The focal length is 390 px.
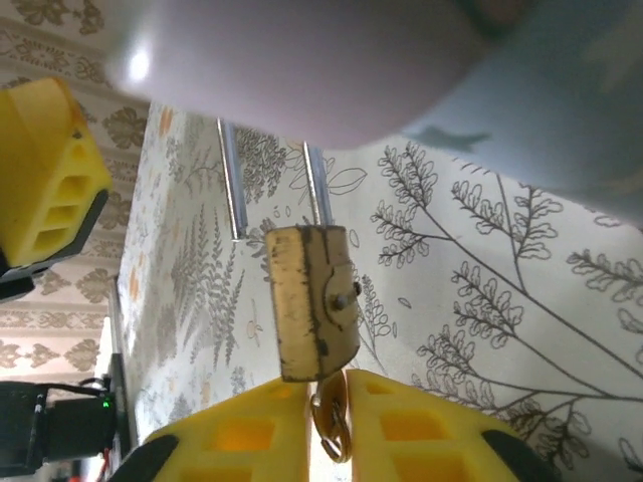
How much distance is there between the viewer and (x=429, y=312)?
95 millimetres

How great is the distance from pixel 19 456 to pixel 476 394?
459 mm

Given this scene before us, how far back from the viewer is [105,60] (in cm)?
59.5

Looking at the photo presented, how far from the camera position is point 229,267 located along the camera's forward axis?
0.211 m

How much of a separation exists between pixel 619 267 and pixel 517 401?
0.030 metres

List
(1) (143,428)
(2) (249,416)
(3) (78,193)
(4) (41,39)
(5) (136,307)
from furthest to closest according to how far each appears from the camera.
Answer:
(4) (41,39) → (5) (136,307) → (1) (143,428) → (3) (78,193) → (2) (249,416)

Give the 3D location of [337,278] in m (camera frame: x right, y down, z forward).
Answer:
(0.002, 0.007, 0.071)

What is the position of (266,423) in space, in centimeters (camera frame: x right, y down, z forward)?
(-1.0, 3.3, 7.0)

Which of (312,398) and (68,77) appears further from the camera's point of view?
(68,77)

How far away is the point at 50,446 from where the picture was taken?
15.44 inches

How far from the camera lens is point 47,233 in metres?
0.130

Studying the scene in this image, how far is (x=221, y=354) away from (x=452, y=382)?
14.9cm

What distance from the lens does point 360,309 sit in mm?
116

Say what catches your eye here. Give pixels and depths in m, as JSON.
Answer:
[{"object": "key", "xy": [331, 427], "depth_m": 0.084}]

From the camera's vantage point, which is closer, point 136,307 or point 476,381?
point 476,381

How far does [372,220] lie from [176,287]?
0.231 metres

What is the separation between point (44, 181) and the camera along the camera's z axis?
0.114m

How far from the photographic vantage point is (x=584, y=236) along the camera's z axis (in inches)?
2.68
